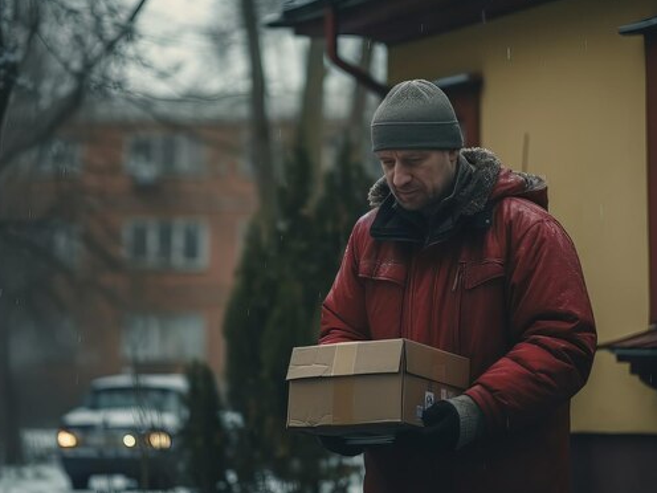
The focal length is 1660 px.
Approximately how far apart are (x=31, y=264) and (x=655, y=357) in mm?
24423

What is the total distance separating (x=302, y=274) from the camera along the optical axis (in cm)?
1419

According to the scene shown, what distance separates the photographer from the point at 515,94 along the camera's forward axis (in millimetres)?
11886

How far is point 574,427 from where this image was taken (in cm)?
1095

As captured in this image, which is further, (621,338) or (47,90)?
(47,90)

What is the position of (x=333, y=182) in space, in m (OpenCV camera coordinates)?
(0.04, -0.55, 14.12)

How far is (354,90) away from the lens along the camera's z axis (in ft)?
93.6

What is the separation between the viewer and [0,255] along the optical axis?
102ft

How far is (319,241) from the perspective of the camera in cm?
1410

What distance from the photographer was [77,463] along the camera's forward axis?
20.4m

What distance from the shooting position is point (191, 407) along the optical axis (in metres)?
14.5

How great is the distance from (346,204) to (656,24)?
178 inches

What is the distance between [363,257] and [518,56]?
24.1 feet

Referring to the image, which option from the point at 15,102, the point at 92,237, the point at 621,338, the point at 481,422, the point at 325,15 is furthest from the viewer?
the point at 92,237

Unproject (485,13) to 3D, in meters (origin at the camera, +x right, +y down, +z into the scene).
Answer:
(1.16, -1.71, 12.24)

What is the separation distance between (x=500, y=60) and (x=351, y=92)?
759 inches

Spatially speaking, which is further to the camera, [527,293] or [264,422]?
[264,422]

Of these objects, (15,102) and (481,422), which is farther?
(15,102)

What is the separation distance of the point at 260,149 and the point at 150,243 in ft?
123

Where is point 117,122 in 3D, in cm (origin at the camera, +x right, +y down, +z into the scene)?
(-434, -254, 3411)

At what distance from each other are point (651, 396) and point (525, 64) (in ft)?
9.25

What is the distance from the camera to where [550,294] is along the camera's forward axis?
4.37 metres

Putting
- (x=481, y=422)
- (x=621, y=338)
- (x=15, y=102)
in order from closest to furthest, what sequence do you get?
(x=481, y=422)
(x=621, y=338)
(x=15, y=102)
